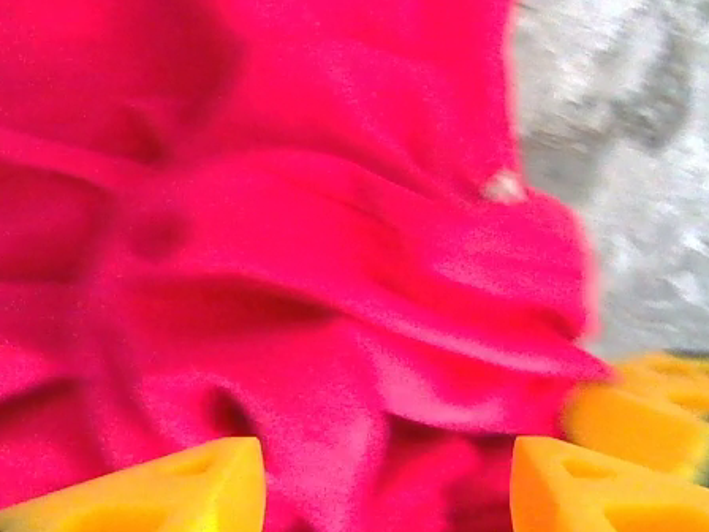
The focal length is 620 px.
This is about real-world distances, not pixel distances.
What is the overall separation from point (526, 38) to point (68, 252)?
233mm

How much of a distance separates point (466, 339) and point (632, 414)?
5.4 centimetres

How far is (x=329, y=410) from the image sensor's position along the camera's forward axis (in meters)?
0.13

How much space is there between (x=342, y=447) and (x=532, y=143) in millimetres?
202

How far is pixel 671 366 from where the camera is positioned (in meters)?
0.18

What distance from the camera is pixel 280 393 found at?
4.94 inches

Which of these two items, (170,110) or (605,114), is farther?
(605,114)

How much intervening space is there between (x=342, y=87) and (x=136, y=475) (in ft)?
0.37

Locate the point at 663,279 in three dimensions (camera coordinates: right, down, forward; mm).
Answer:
(173, 8, 341)

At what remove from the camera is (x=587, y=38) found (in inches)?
12.66

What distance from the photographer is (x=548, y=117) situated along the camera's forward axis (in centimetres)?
29.4

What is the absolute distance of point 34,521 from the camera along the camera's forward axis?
68 mm

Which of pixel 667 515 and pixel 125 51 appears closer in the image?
pixel 667 515

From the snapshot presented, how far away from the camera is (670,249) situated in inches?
13.75

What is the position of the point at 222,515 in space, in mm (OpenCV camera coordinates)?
(-15, 29, 74)

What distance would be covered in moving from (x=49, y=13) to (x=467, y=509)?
0.17 meters

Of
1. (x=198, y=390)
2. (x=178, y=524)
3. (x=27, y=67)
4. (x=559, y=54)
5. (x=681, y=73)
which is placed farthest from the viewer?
(x=681, y=73)

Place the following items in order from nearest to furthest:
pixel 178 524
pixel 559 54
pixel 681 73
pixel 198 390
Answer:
1. pixel 178 524
2. pixel 198 390
3. pixel 559 54
4. pixel 681 73

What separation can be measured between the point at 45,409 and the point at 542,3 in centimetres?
28.0

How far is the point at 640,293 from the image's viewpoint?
325 mm

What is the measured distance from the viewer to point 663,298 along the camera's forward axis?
1.111ft

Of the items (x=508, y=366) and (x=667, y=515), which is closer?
(x=667, y=515)

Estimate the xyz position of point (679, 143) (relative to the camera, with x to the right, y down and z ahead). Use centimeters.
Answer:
(19.9, -7.5, 36.9)
